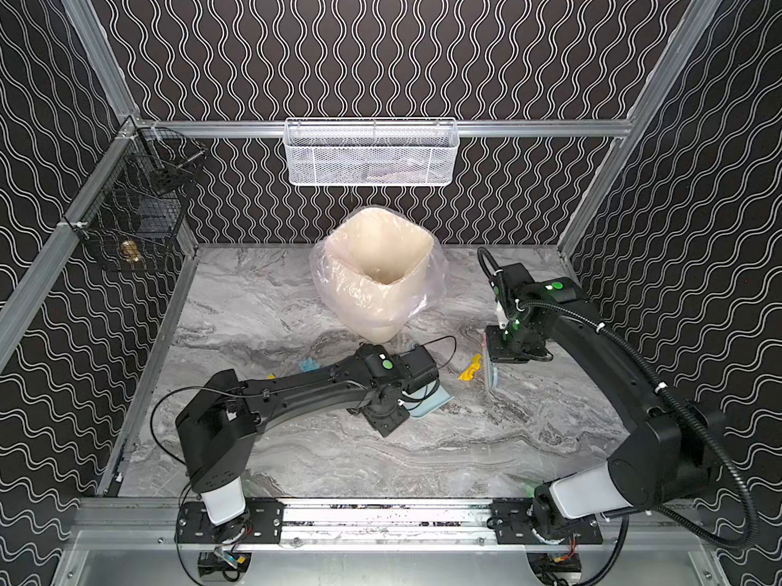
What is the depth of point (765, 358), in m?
0.633
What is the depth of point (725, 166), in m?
0.709
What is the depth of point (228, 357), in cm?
99.1
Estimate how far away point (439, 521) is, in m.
0.773
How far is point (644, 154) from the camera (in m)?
0.933
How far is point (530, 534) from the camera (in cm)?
74.3
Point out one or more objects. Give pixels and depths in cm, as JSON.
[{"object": "black wire basket", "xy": [133, 212], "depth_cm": 94.1}, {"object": "white wire mesh basket", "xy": [361, 152], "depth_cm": 104.4}]
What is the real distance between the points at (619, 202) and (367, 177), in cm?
65.8
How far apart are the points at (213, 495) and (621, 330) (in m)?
0.979
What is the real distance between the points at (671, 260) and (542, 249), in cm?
41.2
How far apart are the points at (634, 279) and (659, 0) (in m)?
0.576
